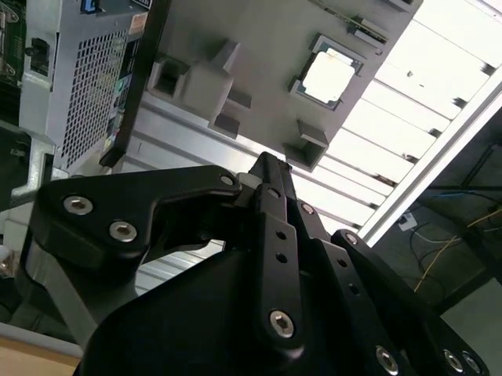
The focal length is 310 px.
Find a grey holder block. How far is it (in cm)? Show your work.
Position in the image: (306, 158)
Opposite edges: (296, 165), (315, 128)
Size in the image = sqrt((315 - 296)**2 + (165 - 128)**2) = 42 px
True size ~ 4.8 cm
Distance = focal length * true size / size in the image = 310 * 4.8 / 42 = 35.4 cm
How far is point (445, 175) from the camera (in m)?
1.27
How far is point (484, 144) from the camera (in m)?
1.20
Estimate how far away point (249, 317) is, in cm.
6.4
